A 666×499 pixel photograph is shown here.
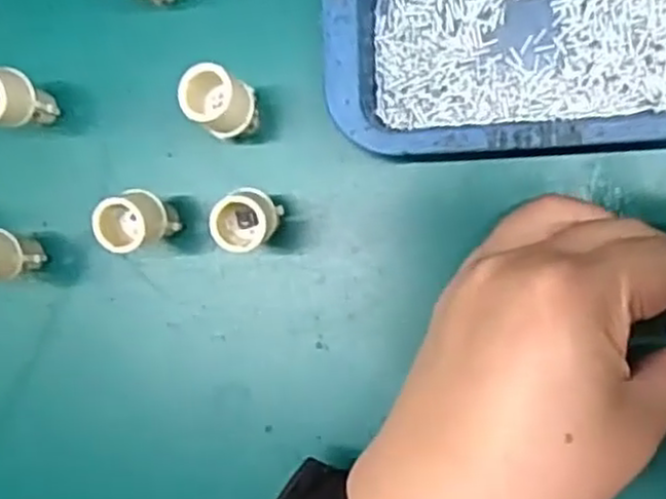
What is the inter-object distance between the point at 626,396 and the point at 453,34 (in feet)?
0.458

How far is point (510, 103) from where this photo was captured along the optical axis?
0.271 m

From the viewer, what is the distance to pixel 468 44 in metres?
0.279

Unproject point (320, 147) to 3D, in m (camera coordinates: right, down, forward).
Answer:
(-0.005, -0.037, 0.291)

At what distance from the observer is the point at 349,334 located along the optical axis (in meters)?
0.286

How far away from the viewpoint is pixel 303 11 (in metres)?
0.293

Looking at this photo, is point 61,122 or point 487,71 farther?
point 61,122

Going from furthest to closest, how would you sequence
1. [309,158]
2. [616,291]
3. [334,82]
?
[309,158] > [334,82] > [616,291]

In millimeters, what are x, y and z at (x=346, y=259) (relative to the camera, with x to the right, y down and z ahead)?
(5, 5, 287)

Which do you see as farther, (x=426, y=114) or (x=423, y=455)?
(x=426, y=114)

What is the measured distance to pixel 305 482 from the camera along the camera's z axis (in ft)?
0.817

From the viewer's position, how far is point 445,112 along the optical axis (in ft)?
0.900

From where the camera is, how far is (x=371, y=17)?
0.926ft

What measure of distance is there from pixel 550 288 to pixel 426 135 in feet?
0.258

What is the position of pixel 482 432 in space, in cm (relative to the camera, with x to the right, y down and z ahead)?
(4.2, 5.2, 20.9)

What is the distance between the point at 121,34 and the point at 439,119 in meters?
0.127

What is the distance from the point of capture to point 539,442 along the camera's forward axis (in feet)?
0.668

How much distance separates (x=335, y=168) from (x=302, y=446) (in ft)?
0.352

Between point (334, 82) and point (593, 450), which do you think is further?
point (334, 82)

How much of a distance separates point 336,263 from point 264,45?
0.282ft

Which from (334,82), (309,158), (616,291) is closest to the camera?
(616,291)

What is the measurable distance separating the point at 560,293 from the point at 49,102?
202 millimetres

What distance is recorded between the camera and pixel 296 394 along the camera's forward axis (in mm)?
290
